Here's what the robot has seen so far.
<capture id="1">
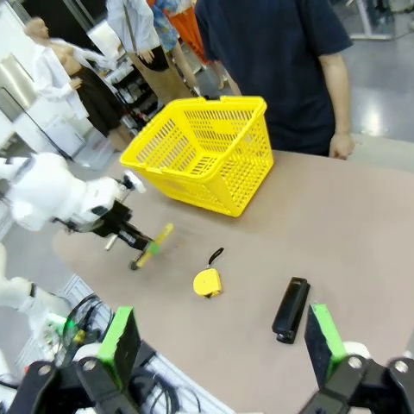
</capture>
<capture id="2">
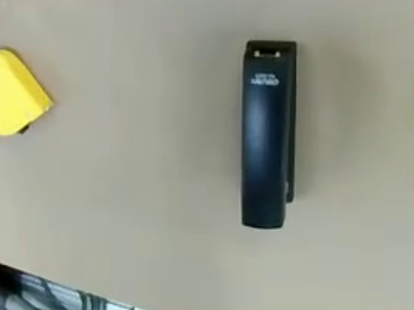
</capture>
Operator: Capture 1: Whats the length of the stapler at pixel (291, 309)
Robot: I make the stapler at pixel (291, 309) about 122 millimetres.
